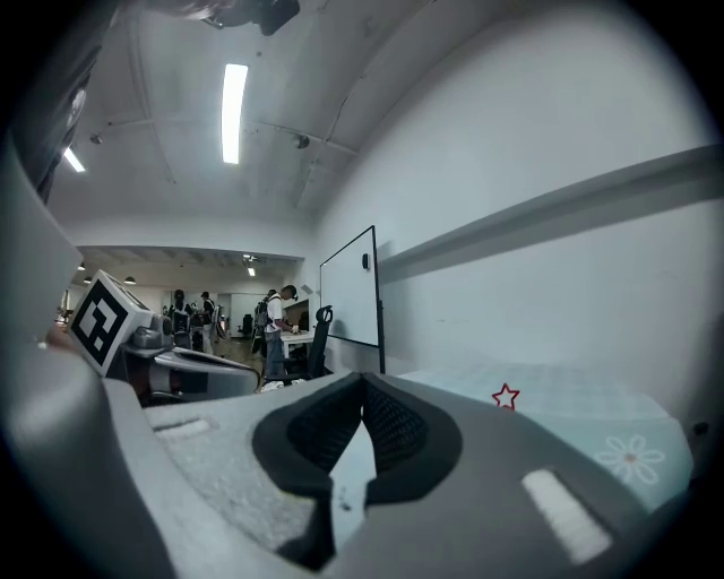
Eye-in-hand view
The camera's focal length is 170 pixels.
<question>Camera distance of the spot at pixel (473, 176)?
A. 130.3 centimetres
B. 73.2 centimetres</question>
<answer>B</answer>
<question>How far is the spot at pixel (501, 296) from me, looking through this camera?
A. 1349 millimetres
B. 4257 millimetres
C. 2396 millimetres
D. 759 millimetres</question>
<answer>D</answer>
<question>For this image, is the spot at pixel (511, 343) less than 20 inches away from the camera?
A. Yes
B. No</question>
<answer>B</answer>
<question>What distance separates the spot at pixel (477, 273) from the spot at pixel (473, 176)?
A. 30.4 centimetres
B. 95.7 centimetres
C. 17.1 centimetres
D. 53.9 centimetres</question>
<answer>D</answer>
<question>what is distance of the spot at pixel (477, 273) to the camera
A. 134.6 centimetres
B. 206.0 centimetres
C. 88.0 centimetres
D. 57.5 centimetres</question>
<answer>C</answer>
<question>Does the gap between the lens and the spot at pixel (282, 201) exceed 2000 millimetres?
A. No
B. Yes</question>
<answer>B</answer>
